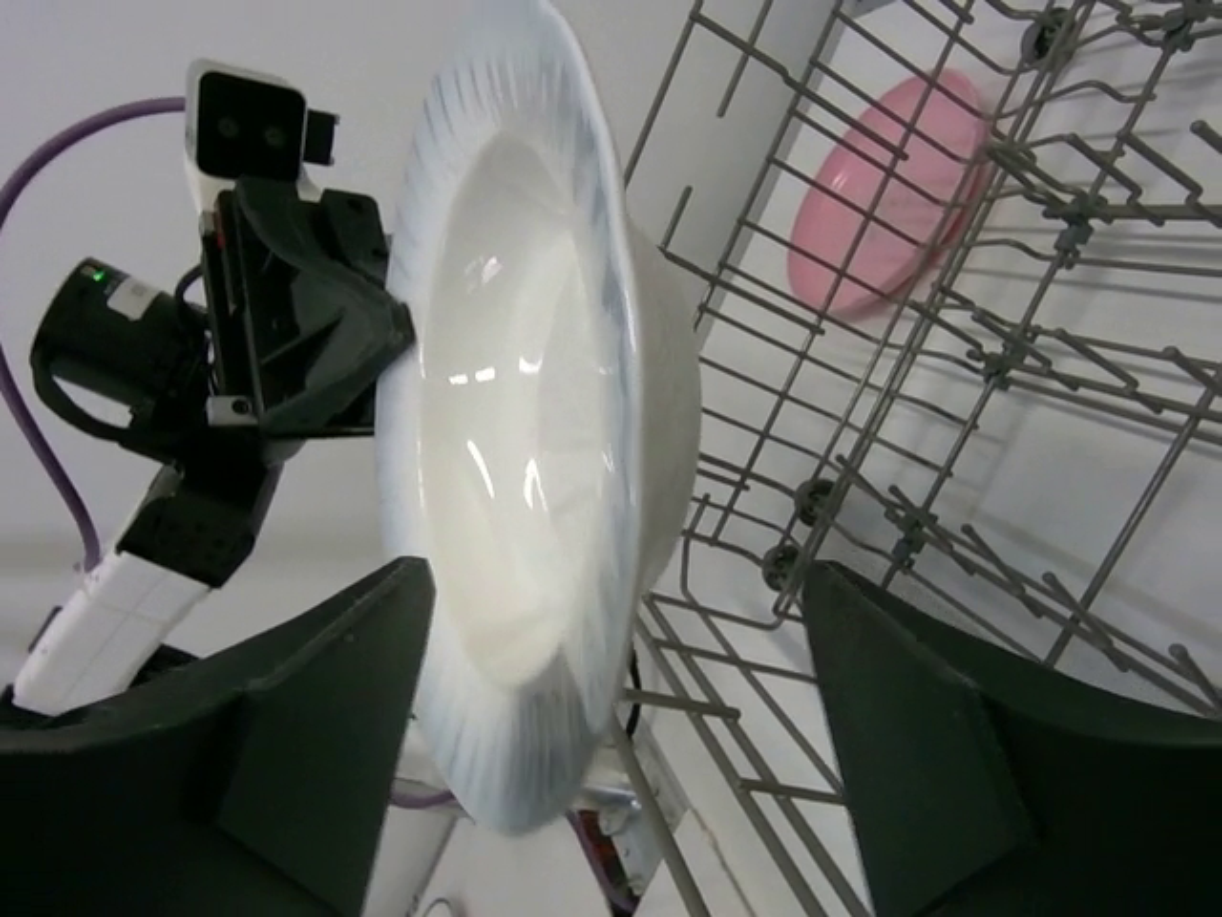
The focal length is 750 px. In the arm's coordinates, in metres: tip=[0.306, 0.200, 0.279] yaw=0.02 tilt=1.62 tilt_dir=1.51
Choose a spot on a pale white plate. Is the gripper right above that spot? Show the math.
Pale white plate: at (541, 411)
Going straight down, the gripper lands: right of the image
Gap right in the image ≈ -0.022 m
Gap up in the image ≈ 0.067 m
Image right, in the arm's axes = (cos(yaw), sin(yaw)) = (cos(0.02), sin(0.02)) = (1.000, 0.020)
Image up, in the arm's axes = (-sin(yaw), cos(yaw)) = (-0.020, 1.000)
Move = gap right × image right + gap up × image up = -0.022 × (1.000, 0.020) + 0.067 × (-0.020, 1.000) = (-0.023, 0.067) m
Goal = tip + move = (0.306, 0.200) + (-0.023, 0.067) = (0.283, 0.267) m
Distance to move = √((-0.023)² + 0.067²) = 0.071 m
Lined up (within 0.02 m)? 0.071 ≥ 0.02, so no
